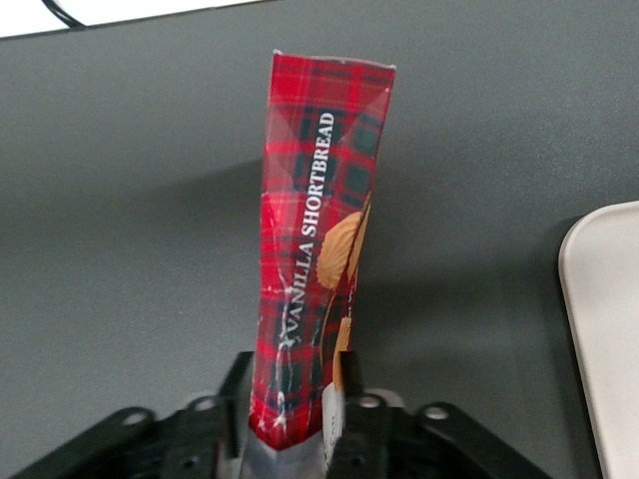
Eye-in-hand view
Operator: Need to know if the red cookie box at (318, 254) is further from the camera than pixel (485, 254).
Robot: no
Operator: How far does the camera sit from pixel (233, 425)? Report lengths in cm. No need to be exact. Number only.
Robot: 12
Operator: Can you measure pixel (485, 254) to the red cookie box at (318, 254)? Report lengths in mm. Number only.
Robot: 141
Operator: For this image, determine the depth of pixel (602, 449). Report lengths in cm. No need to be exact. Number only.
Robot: 21
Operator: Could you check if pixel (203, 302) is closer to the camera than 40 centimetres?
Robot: yes
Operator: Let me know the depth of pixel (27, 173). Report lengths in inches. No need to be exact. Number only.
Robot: 9
